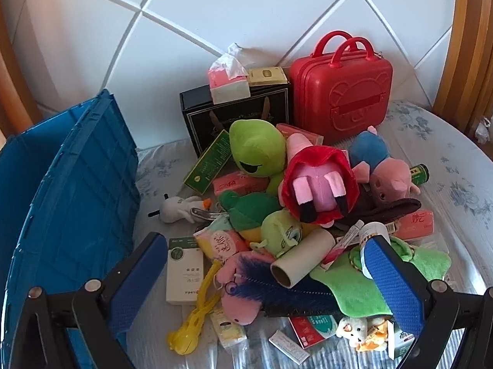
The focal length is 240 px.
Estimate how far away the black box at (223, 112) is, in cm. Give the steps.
Physical size ≈ 27.4 cm
Edges: (187, 125), (289, 90)
Size in pixels = sqrt((289 - 187)^2 + (125 - 90)^2) = 108 px
Distance = focal length * physical size / size in pixels = 240 * 27.4 / 108 = 60.9 cm
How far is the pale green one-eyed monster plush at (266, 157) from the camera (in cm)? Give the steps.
Physical size ≈ 9.7 cm
Edges: (233, 157), (285, 157)
Size in pixels = 285 - 233 = 52 px
Distance = focal length * physical size / size in pixels = 240 * 9.7 / 52 = 44.8 cm
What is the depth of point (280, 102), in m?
0.599
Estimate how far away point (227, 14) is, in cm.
52.3
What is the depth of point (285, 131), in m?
0.582
